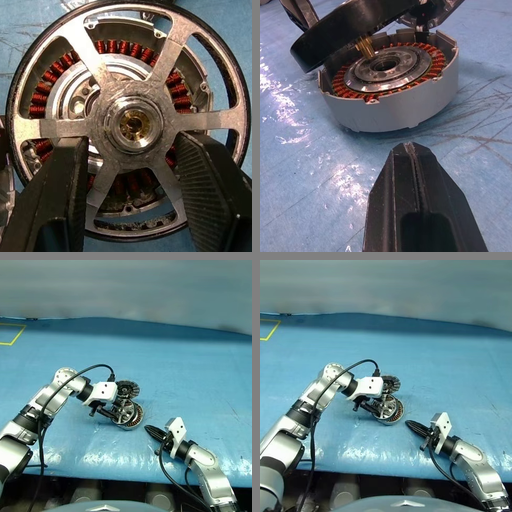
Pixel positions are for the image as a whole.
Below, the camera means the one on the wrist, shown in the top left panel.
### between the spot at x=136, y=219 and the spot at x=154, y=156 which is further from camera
The spot at x=136, y=219.

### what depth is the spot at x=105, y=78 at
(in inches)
3.9 inches.

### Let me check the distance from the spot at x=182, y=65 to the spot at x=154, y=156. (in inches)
2.2 inches.

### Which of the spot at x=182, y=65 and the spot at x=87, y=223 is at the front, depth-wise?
The spot at x=87, y=223.

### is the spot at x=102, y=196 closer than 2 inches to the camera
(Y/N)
N.

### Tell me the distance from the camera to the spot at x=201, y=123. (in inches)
4.1 inches.

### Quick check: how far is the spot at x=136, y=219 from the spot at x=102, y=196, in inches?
1.1 inches.

